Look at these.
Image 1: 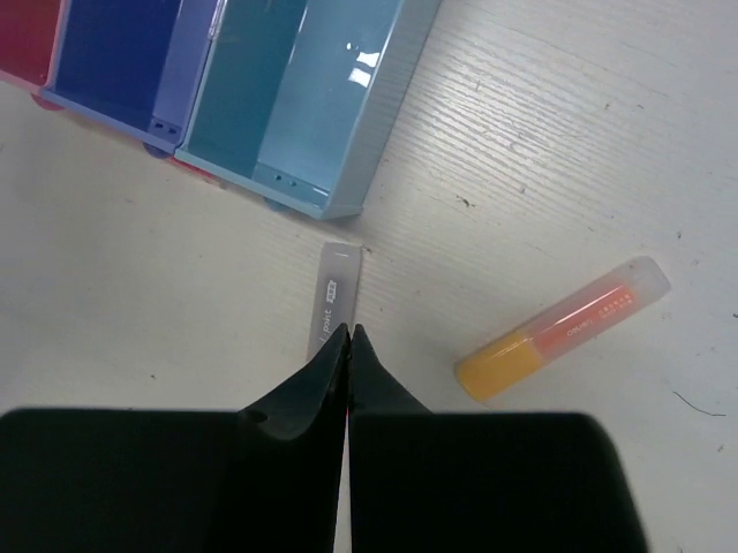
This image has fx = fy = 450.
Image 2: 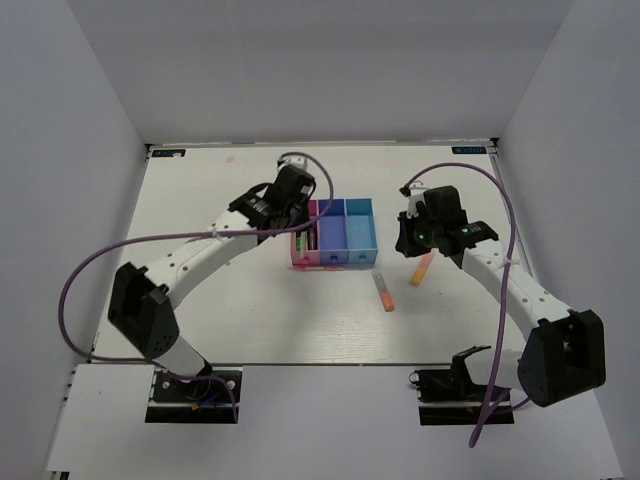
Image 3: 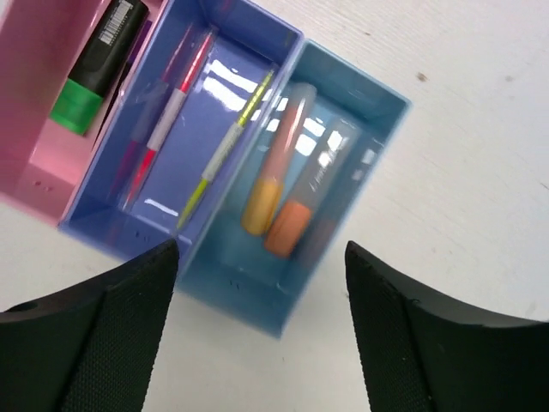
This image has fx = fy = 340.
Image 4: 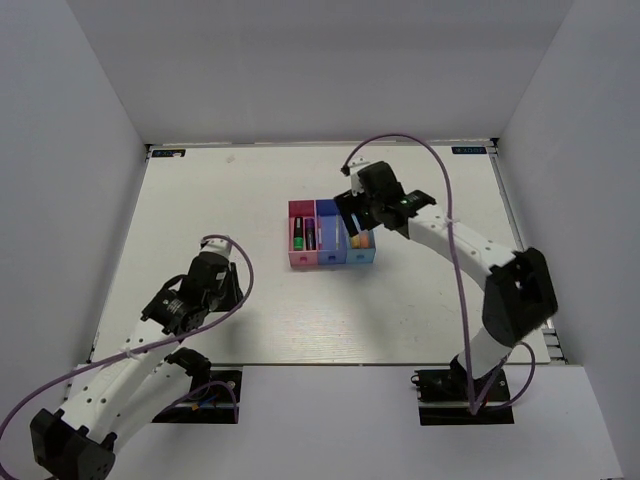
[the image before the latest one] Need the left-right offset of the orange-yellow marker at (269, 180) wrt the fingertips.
Right 0.2 centimetres.
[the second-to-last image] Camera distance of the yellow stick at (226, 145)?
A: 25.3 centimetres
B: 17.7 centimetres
A: 25.3 centimetres
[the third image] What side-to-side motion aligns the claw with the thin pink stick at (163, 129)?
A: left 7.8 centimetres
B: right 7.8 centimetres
A: left 7.8 centimetres
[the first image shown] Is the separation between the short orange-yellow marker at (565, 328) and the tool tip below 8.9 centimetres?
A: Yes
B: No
B: No
